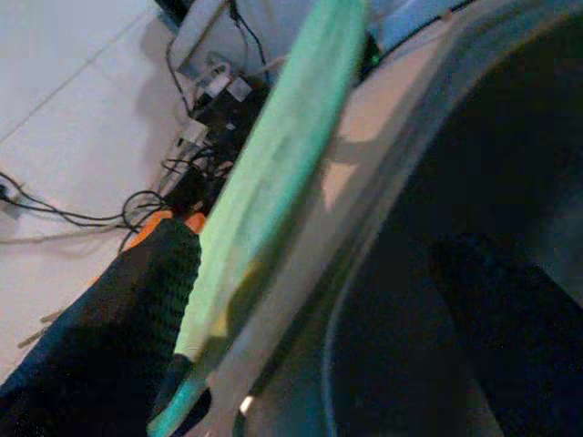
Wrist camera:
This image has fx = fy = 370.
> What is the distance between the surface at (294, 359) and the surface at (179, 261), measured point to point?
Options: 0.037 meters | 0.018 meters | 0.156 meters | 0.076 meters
0.156 meters
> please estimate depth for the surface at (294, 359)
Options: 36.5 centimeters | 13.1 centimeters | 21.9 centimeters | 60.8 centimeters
21.9 centimeters
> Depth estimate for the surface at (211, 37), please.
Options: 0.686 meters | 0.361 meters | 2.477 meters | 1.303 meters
0.686 meters
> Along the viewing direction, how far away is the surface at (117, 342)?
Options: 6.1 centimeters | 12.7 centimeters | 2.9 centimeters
6.1 centimeters
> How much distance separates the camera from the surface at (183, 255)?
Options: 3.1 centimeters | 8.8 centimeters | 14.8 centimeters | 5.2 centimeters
8.8 centimeters
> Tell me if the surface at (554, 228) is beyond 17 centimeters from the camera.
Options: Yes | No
Yes
